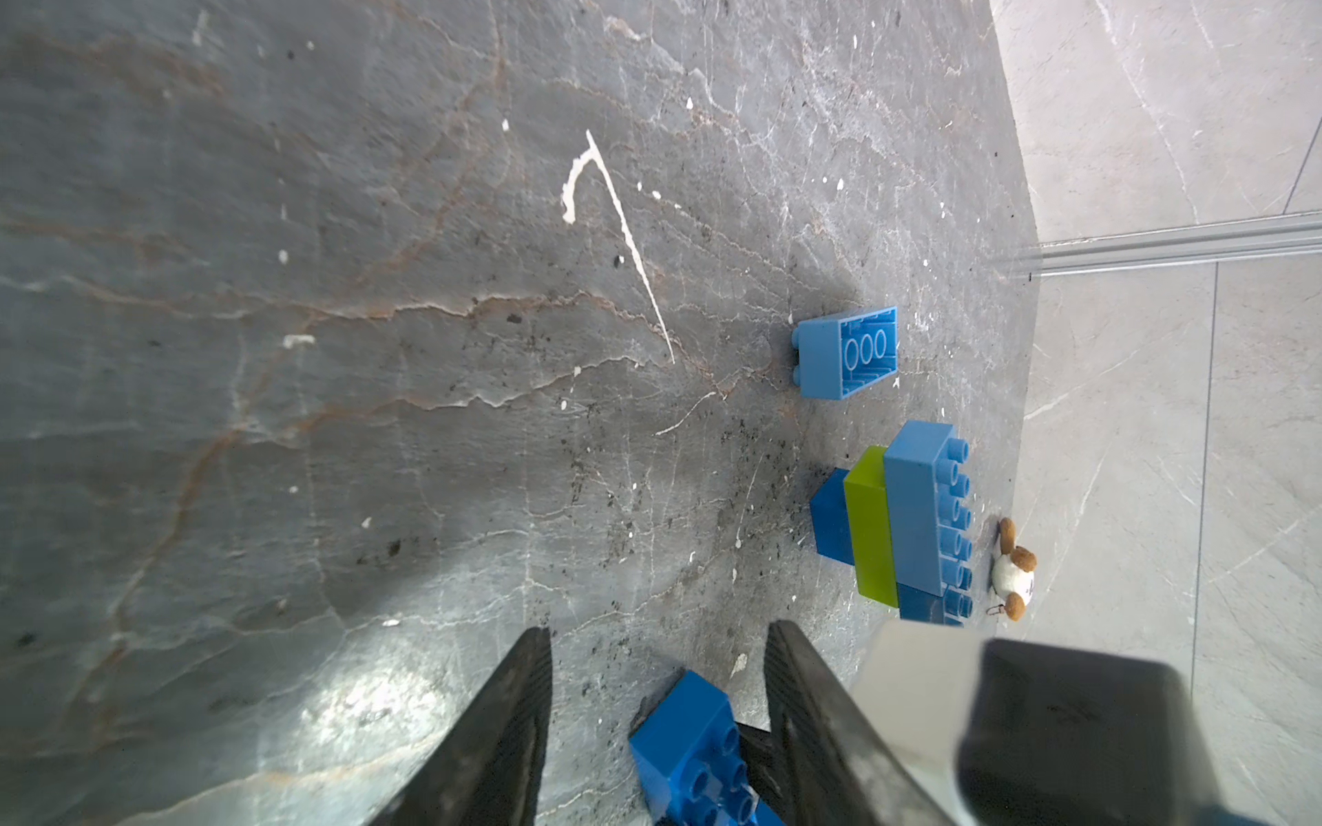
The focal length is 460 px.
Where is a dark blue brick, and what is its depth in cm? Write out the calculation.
Location: (689, 745)
Opposite edges: (642, 788), (740, 745)
Size in pixels = √((740 − 642)² + (788 − 745)²) = 107 px
Actual size ≈ 3.6 cm
Depth = focal length × actual size / size in pixels = 460 × 3.6 / 107 = 15.5 cm
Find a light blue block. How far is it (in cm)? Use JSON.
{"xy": [909, 514], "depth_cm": 19.4}
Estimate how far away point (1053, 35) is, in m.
0.450
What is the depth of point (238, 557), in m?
0.084
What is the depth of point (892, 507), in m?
0.199
